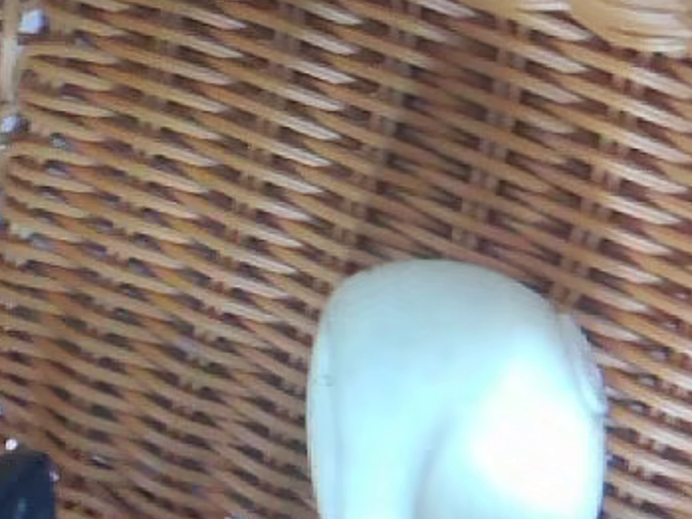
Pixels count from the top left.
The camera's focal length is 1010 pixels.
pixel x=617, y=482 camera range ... 17.9 centimeters.
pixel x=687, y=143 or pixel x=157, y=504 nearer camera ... Pixel x=687, y=143.
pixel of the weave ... x=227, y=195
